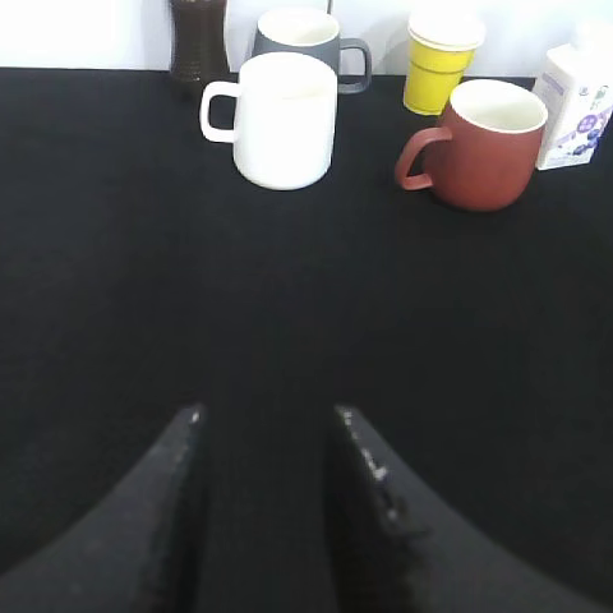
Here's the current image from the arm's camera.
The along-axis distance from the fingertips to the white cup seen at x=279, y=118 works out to 403 mm.
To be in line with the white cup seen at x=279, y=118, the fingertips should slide 16 mm to the right.
